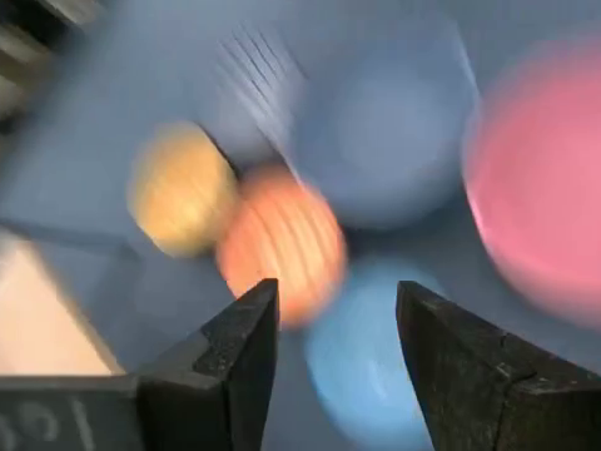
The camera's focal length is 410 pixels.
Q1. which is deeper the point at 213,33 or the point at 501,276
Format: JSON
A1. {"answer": "point at 213,33"}

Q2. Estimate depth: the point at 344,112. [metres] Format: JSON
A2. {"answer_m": 0.40}

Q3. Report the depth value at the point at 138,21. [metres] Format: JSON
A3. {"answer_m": 0.57}

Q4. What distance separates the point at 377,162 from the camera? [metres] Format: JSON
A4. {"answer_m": 0.37}

